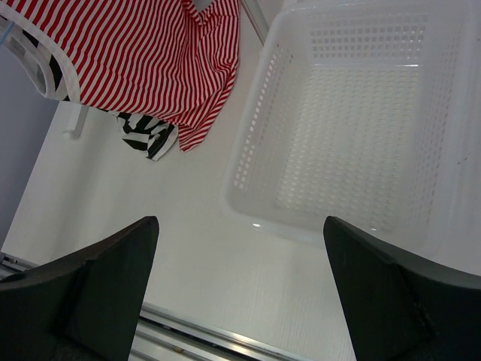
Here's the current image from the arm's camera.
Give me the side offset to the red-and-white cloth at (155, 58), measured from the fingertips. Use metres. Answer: 0.143 m to the left
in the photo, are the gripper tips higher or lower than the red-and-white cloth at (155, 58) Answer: lower
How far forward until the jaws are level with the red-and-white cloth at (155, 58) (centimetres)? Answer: 39.3 cm
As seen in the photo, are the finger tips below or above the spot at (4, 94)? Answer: below
